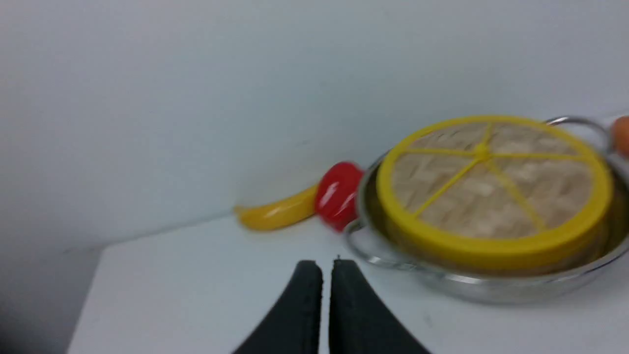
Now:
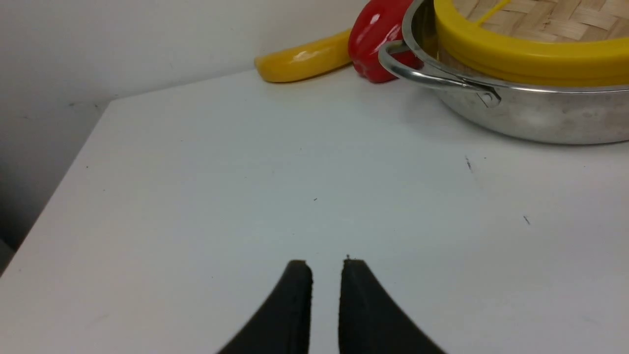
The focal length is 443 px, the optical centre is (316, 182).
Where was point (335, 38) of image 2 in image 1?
[302, 194]
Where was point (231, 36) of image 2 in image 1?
[213, 190]
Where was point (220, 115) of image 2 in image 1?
[207, 267]
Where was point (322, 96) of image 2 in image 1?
[296, 246]
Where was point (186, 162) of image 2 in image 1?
[182, 321]
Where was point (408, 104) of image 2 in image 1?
[369, 257]
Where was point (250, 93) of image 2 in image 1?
[232, 241]
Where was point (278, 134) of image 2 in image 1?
[261, 289]
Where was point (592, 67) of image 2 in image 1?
[503, 260]
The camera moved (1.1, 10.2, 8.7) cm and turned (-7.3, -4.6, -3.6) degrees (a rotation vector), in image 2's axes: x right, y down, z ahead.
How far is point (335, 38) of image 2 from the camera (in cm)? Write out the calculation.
Match in image 1: (302, 194)
Lens distortion: small
With the camera's turn undone = (302, 194) rotated by (7.3, 4.6, 3.6) degrees = (339, 138)
Shift in y = 138 − 38 = 100 px
Pixels from centre = 138 − 182 = -44 px
Depth = (focal length × move down − pixels from centre × move ahead) / shift = (443 × 10.2 − (-44) × 8.7) / 100 = (4518.6 − (-382.8)) / 100 = 4901.4 / 100 = 49.0 cm
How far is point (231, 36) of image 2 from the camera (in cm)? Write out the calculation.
Match in image 1: (213, 190)
Lens distortion: small
With the camera's turn undone = (213, 190) rotated by (7.3, 4.6, 3.6) degrees = (251, 128)
Shift in y = 128 − 36 = 92 px
Pixels from centre = 128 − 182 = -54 px
Depth = (focal length × move down − pixels from centre × move ahead) / shift = (443 × 10.2 − (-54) × 8.7) / 92 = (4518.6 − (-469.8)) / 92 = 4988.4 / 92 = 54.2 cm
